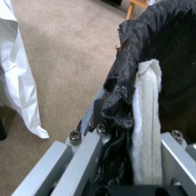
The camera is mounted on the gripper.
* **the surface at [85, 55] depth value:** 84.4 cm.
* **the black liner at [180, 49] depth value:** 15.6 cm.
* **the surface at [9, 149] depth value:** 44.7 cm.
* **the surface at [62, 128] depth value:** 52.8 cm.
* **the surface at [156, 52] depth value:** 14.9 cm.
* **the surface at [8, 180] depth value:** 39.9 cm.
